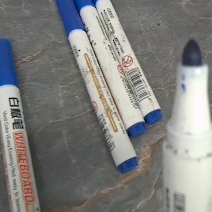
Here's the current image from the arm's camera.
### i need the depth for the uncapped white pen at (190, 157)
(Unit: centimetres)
around 5.9 cm

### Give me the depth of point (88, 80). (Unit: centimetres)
around 20.2 cm

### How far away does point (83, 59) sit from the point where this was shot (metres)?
around 0.206 m

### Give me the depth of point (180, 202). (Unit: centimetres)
around 6.2 cm

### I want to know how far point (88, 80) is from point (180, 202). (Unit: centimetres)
around 14.7 cm

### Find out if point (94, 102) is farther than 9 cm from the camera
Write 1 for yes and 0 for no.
1

